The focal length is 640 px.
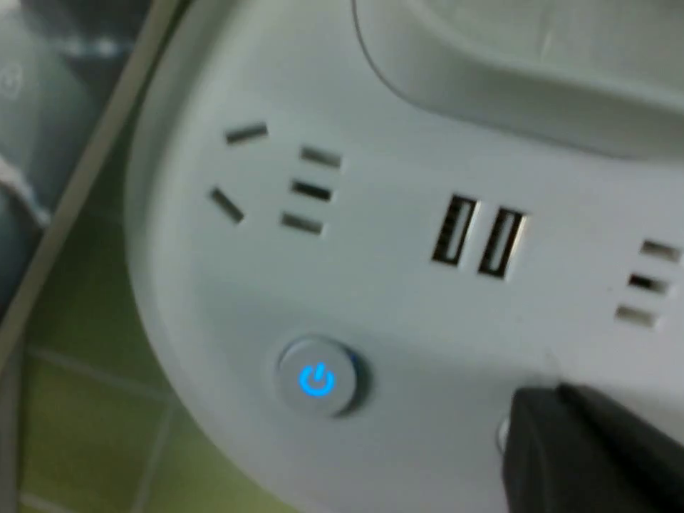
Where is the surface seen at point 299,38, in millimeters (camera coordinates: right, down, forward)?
(-7, -38, 113)

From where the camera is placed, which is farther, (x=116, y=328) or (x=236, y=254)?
(x=116, y=328)

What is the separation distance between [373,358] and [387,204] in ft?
0.097

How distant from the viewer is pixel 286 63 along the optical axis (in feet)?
0.374

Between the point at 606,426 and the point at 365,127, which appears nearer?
the point at 606,426

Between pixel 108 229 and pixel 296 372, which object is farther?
pixel 108 229

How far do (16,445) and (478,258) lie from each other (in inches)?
4.92

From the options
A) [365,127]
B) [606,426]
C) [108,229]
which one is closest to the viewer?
[606,426]

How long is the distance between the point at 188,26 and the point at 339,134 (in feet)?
0.109

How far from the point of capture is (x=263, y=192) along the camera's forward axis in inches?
4.65

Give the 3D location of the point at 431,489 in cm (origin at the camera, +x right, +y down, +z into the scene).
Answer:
(1.8, 4.6, 12.9)

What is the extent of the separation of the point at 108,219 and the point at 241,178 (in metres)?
0.051

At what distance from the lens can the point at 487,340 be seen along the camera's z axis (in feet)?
0.401

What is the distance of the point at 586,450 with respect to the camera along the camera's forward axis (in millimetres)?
91

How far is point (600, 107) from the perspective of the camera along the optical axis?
113mm

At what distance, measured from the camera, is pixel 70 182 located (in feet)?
0.365

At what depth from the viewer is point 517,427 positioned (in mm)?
101

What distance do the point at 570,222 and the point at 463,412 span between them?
4.1 cm

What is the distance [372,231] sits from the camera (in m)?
0.119

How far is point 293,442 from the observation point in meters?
0.128

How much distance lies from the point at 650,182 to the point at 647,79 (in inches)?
0.69

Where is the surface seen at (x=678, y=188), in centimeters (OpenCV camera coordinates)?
(5.9, -1.2, 11.6)

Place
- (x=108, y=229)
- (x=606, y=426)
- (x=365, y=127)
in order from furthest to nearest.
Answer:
(x=108, y=229), (x=365, y=127), (x=606, y=426)
